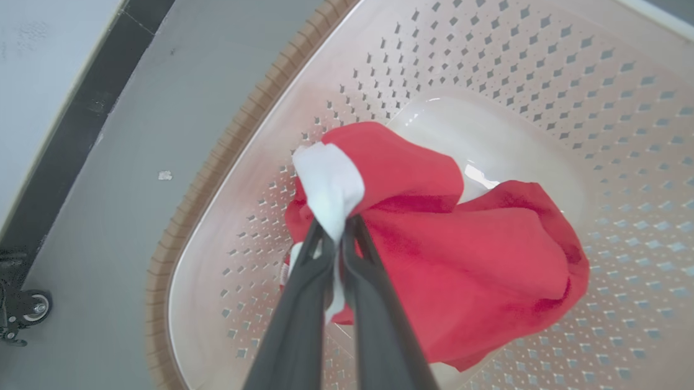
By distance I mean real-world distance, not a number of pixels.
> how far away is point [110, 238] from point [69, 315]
Estimated: 3.9 inches.
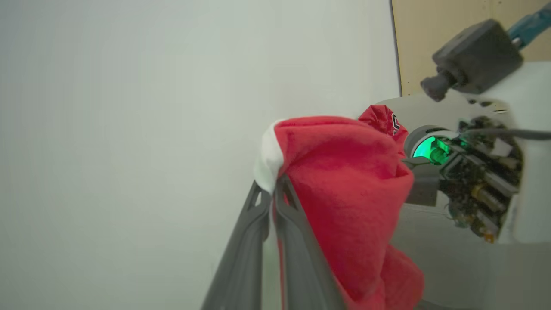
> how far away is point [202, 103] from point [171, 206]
Estimated: 10.7 inches.
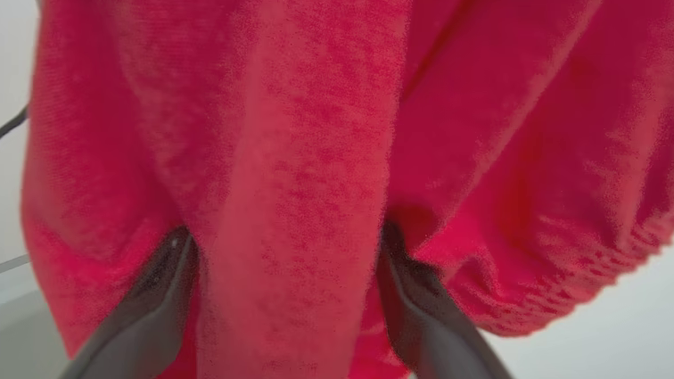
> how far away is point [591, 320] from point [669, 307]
Estimated: 3.0 inches.
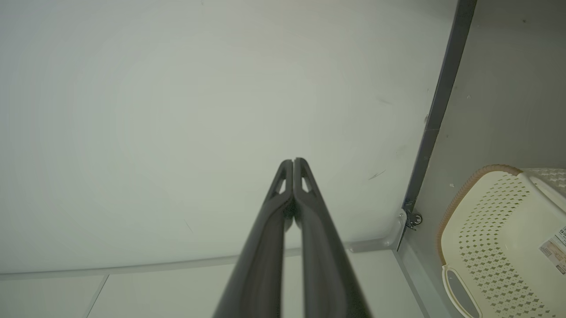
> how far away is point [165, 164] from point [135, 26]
Estimated: 13.2 inches.
